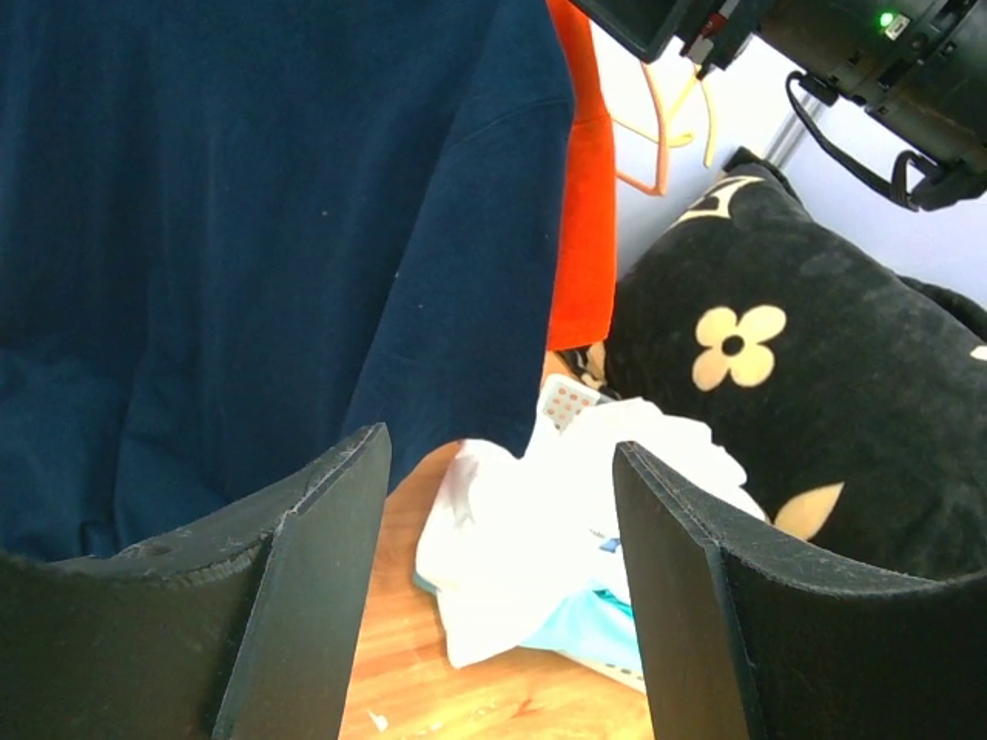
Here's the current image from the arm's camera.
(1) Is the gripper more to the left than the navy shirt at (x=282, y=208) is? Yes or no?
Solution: No.
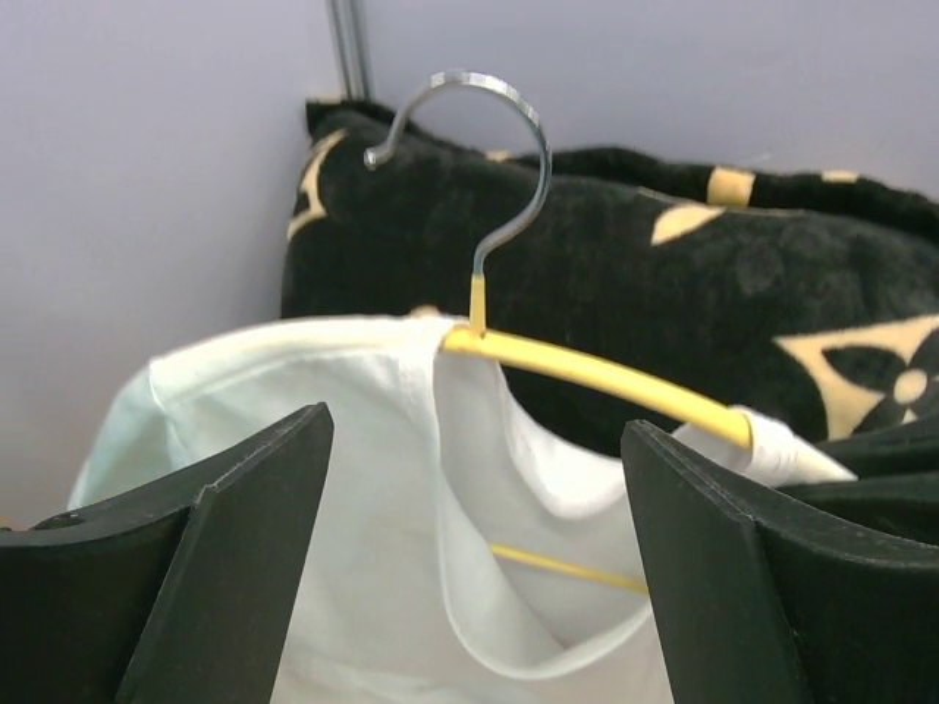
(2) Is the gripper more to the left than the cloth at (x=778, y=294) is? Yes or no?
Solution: Yes.
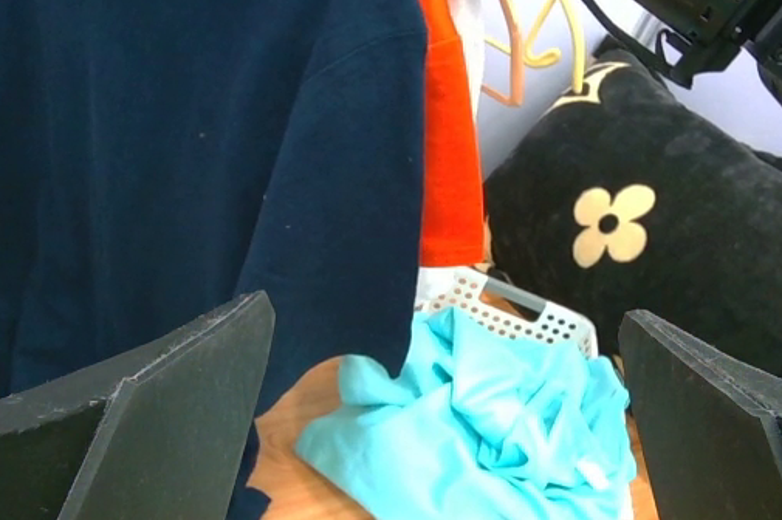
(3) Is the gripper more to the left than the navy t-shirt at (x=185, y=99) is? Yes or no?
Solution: No.
